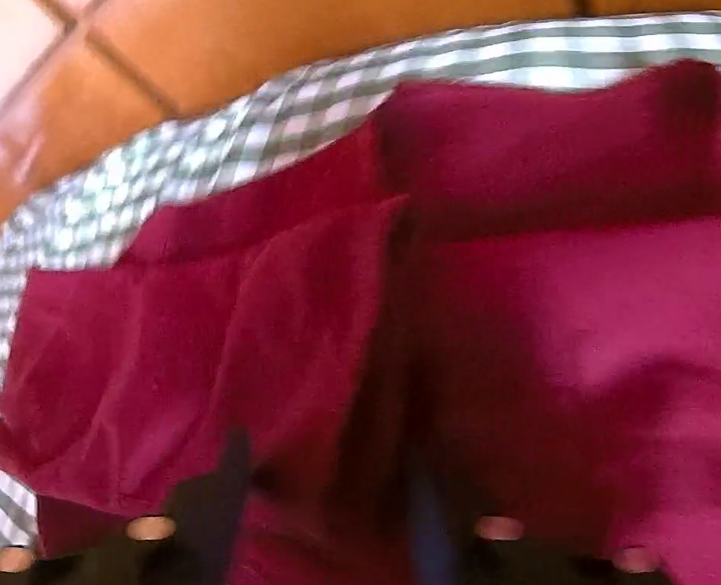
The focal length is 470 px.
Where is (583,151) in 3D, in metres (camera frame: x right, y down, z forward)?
(0.081, -0.052, 0.153)

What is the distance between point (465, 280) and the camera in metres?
0.125

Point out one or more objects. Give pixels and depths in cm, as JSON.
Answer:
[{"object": "tablecloth", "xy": [187, 159], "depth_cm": 31.4}, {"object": "garment", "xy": [630, 350], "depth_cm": 10.3}]

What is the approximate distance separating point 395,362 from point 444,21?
277mm

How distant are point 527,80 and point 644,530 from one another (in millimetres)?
183

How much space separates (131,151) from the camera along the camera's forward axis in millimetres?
400

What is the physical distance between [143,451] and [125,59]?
38.5 centimetres

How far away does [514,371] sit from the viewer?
0.383 feet

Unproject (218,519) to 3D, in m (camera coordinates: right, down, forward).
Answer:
(-0.026, 0.043, 0.078)

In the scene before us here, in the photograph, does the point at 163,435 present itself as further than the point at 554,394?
Yes

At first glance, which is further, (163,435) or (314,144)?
(314,144)

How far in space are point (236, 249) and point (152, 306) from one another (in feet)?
0.155

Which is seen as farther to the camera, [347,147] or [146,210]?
[146,210]

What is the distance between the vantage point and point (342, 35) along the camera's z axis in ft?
1.068

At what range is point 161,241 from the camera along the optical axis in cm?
23.7

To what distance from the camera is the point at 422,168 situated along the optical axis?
17.6cm

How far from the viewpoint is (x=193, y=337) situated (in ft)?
0.574

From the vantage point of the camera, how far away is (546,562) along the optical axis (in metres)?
0.064
